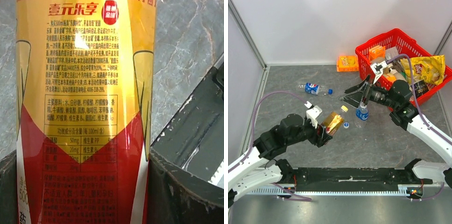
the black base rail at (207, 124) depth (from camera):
43.6cm
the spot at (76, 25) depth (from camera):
9.2cm
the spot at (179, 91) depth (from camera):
43.4cm
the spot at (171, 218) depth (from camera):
6.9cm
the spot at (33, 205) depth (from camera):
9.5cm
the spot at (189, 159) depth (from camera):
40.9cm
